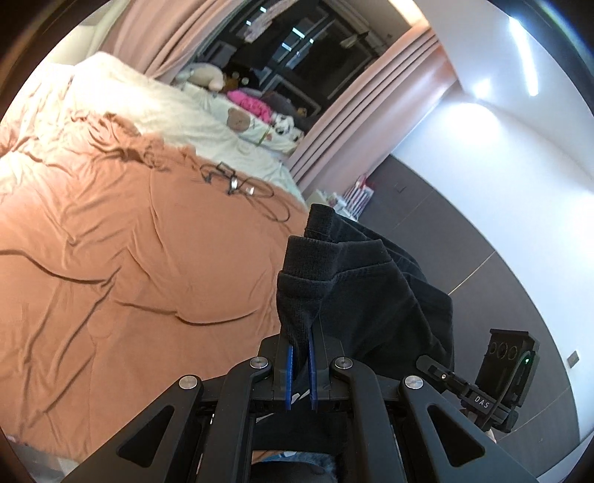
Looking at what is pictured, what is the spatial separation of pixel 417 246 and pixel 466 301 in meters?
0.562

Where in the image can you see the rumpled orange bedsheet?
(111,267)

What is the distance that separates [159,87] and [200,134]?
42.0 centimetres

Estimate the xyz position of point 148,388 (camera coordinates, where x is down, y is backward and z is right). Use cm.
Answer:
(19.7, -24.9, -22.6)

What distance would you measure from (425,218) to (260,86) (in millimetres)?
1941

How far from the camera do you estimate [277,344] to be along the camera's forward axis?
9.3 centimetres

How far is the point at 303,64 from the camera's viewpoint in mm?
1827

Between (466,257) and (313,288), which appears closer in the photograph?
(313,288)

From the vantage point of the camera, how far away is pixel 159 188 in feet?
1.822

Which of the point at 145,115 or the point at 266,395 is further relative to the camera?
the point at 145,115

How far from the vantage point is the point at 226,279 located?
0.538 metres

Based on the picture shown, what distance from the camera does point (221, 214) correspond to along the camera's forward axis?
2.261ft

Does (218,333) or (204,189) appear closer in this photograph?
(218,333)

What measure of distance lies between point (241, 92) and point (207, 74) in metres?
0.393

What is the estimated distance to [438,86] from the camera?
1395 millimetres

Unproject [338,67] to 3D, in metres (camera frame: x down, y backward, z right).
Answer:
(-2.183, -1.925, 0.463)

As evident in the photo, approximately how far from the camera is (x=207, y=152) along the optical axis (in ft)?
3.011

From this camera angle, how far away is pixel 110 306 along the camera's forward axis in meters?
0.289
